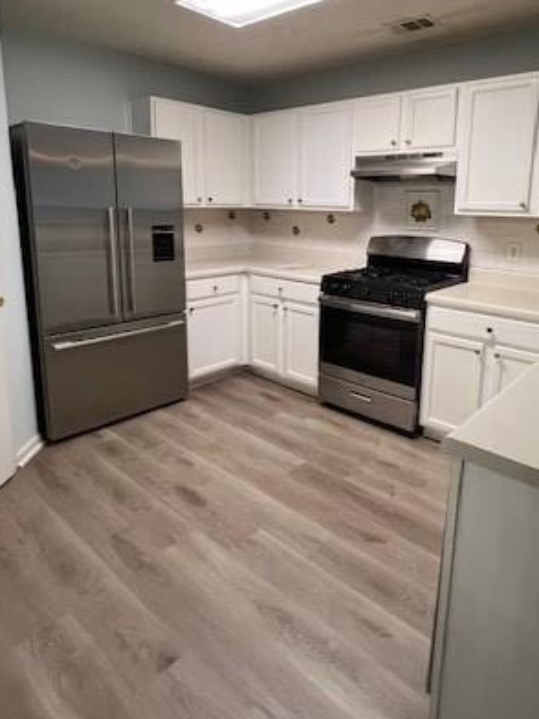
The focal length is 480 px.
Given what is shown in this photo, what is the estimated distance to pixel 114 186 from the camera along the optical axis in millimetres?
2824

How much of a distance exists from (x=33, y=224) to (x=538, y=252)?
290cm

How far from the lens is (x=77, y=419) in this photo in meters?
3.05

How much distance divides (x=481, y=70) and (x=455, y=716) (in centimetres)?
315

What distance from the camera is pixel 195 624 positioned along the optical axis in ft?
6.01

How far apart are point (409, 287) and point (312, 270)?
3.50ft

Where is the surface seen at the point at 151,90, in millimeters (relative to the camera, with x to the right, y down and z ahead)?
(-898, -2067, 3485)

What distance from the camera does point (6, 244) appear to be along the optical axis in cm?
254

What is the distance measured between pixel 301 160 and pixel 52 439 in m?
2.51

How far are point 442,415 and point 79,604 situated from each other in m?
1.98

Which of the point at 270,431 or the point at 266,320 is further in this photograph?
the point at 266,320

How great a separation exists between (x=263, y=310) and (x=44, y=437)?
5.55ft

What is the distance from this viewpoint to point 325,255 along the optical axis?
12.8 ft

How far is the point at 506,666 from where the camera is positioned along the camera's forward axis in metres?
1.11

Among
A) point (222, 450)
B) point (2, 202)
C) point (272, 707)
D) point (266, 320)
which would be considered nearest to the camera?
point (272, 707)

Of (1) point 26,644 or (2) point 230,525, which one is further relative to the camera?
(2) point 230,525

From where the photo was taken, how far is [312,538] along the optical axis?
7.22 ft

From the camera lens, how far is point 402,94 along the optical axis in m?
2.80

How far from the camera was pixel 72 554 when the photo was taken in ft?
7.14

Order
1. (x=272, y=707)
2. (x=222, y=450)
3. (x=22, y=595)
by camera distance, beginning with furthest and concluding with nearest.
(x=222, y=450) → (x=22, y=595) → (x=272, y=707)

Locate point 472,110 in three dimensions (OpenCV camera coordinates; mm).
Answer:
(1186, -1456, 2519)

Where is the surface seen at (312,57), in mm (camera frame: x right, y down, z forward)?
(311, -2185, 3157)
